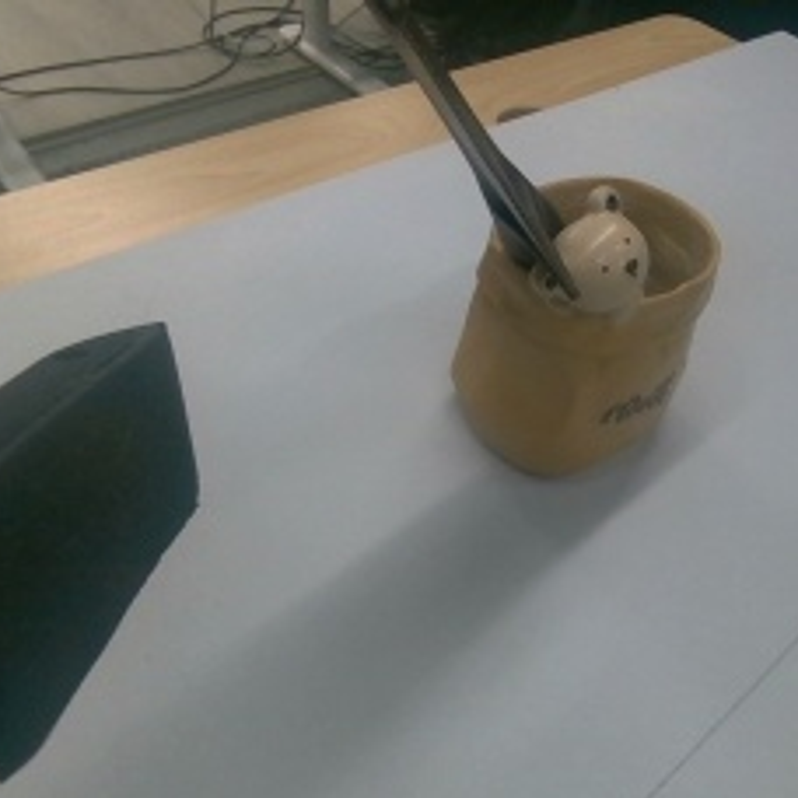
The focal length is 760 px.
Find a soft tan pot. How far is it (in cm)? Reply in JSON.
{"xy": [582, 330], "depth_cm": 22.2}
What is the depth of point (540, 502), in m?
0.27
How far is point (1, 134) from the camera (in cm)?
139.8
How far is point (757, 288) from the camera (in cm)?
36.6
